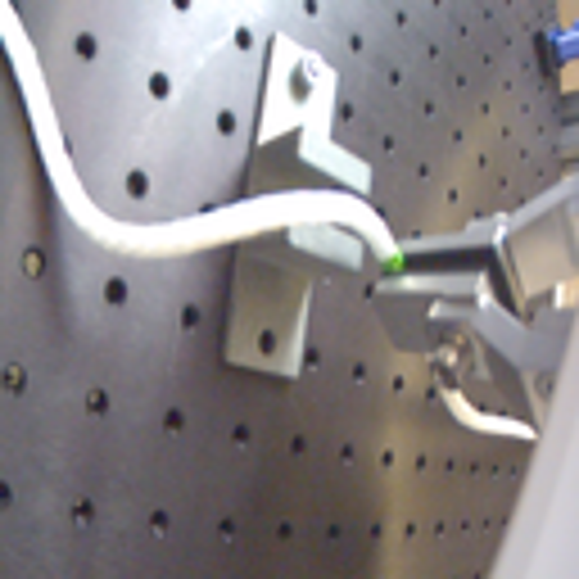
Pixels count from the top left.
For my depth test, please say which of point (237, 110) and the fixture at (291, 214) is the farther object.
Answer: Point (237, 110).
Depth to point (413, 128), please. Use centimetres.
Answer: 20.9 cm.
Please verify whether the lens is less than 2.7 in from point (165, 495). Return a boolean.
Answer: False
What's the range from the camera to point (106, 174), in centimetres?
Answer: 12.8 cm.
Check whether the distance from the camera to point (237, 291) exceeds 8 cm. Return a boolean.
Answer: True
